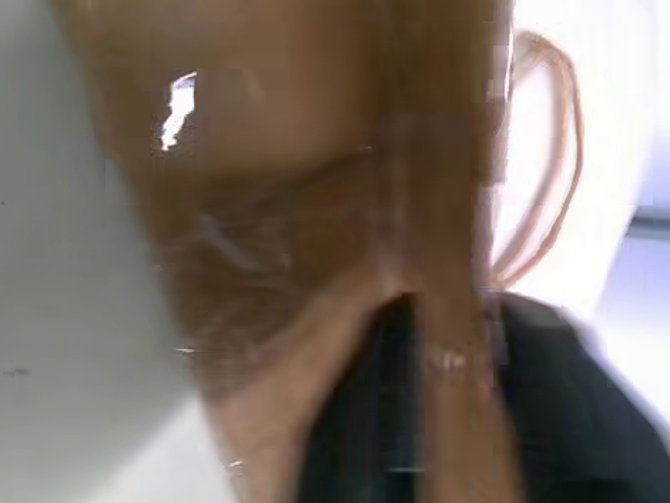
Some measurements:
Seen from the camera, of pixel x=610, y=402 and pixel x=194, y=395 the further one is pixel x=194, y=395.
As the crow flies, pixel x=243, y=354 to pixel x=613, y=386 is 0.059 m.
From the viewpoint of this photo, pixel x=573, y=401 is 0.068 m away.
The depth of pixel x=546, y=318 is 0.081 m.
